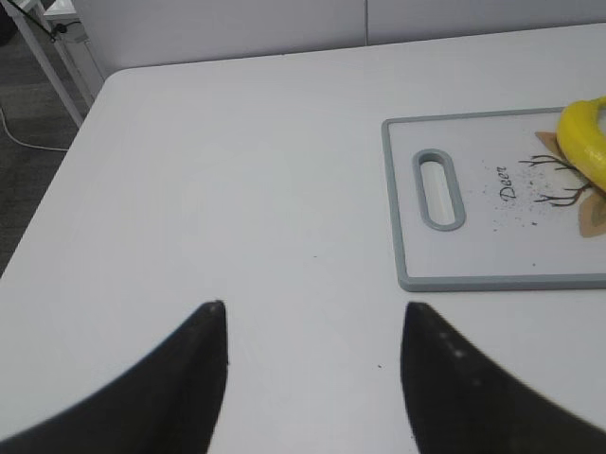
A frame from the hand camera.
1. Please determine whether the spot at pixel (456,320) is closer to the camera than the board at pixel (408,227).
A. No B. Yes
B
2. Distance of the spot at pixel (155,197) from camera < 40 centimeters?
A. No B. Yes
A
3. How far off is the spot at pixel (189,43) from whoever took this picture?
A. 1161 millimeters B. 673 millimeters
B
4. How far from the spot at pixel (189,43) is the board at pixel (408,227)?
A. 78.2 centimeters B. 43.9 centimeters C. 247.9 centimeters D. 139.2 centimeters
B
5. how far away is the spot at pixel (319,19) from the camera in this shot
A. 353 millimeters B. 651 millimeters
B
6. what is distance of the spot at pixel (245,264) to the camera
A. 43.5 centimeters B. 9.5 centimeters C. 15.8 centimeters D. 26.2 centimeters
A
